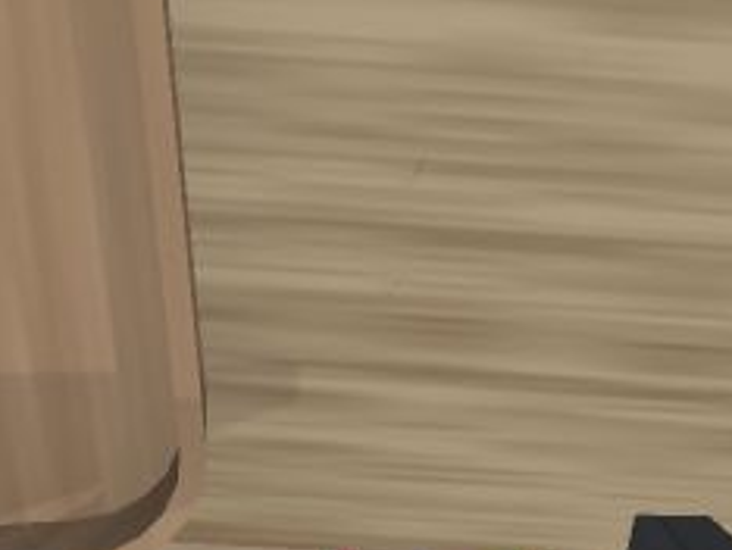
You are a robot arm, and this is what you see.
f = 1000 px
How far does point <383, 167> lie from the point of view of this shot in m? Roughly is fine. -> 0.14
How far would I have to move to get from point <383, 167> to point <696, 98> in a straight line in m? Roughly is fine. -> 0.04
How far off is point <314, 107> from whoever took this picture in m? Roughly is fine. -> 0.13
camera to point <208, 317> distance pls
Give it in m. Roughly is fine. -> 0.14
How far back from the lens is point <489, 407> in m? Roughly is fine. -> 0.15
Give me the range from the camera to point <351, 32>. Give it in m. Roughly is fine. -> 0.13
Quick one: depth of point <696, 98> in m? Roughly is fine. -> 0.14
